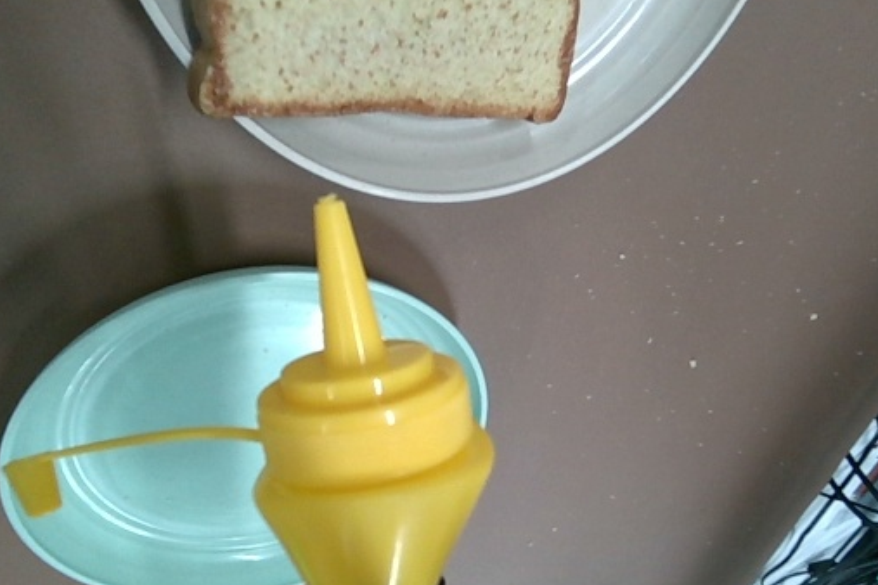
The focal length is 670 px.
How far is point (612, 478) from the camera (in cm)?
46.0
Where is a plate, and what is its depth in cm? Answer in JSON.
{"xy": [156, 523], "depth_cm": 31.1}
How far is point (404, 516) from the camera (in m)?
0.112
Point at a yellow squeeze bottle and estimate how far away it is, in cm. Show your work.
Location: (378, 454)
Edges: (269, 464), (465, 521)
Size in pixels = sqrt((465 - 269)**2 + (521 - 464)**2) = 204 px
True size ~ 3.6 cm
Distance = focal length * true size / size in pixels = 670 * 3.6 / 204 = 11.8 cm
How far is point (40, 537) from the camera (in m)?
0.268
